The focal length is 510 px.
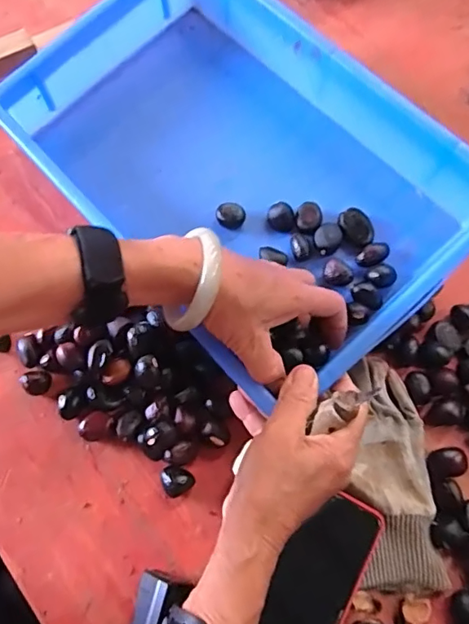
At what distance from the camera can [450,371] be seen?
436 mm

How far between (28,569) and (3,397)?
12.8 cm

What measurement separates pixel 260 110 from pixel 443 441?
0.333 metres

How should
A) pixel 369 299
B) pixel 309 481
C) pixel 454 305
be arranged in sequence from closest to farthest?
pixel 309 481 < pixel 369 299 < pixel 454 305

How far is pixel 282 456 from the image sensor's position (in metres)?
0.313

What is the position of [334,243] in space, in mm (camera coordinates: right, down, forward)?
(78, -54, 433)

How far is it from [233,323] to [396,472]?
188 mm

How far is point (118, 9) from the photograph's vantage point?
456mm

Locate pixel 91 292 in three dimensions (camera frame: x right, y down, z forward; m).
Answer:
(-0.081, -0.010, 0.275)

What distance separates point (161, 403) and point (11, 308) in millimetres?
160

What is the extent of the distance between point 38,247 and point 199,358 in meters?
0.174

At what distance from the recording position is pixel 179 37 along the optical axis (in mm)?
509

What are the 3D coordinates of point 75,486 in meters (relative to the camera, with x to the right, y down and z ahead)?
(-0.122, 0.134, 0.368)

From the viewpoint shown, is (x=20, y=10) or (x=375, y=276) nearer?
(x=375, y=276)

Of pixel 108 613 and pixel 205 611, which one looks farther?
pixel 108 613

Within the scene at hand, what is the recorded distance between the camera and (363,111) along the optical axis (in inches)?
17.84

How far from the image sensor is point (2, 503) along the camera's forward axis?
1.161 ft

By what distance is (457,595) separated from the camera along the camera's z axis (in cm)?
37.6

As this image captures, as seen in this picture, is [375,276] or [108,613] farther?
[375,276]

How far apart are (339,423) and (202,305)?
0.384 feet

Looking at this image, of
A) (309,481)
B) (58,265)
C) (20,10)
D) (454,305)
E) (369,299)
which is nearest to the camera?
(58,265)

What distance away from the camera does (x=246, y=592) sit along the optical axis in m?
0.288

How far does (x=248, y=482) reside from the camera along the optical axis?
30.9cm
